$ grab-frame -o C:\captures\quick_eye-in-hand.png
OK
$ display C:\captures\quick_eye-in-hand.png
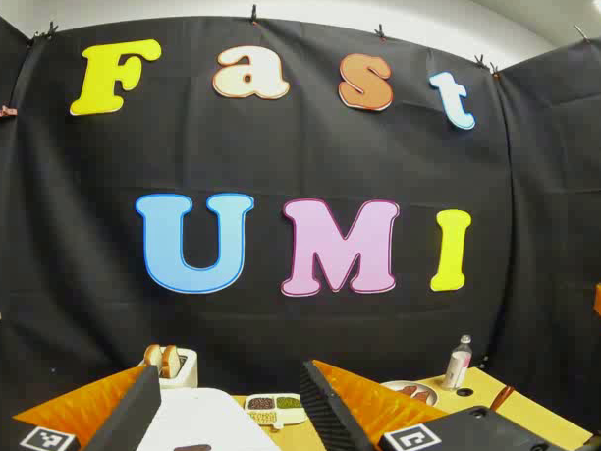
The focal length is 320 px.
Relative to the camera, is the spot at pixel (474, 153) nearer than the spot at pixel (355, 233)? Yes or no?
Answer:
no
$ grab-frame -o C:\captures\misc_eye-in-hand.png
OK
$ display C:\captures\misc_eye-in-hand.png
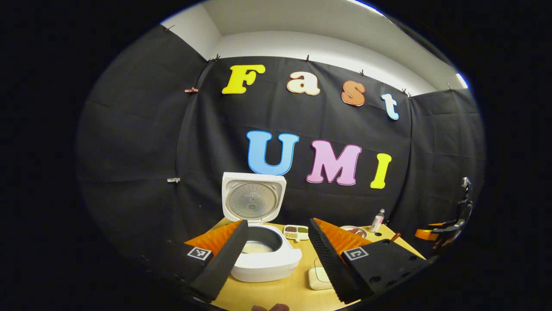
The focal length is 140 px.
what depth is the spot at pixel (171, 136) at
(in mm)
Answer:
739 millimeters
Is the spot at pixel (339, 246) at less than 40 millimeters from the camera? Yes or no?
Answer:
no
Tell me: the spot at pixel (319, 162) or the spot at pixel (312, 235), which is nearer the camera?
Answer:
the spot at pixel (312, 235)
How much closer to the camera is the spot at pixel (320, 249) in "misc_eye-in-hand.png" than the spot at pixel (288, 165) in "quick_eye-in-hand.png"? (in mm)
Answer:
811 millimeters
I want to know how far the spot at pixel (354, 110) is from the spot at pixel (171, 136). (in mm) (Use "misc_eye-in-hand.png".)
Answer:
1301 millimeters
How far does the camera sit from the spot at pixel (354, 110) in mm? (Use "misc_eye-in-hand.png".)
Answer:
827 millimeters
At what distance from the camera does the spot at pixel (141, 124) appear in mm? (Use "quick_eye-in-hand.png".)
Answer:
803 millimeters
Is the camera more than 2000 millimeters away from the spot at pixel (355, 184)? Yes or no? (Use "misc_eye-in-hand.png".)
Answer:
no
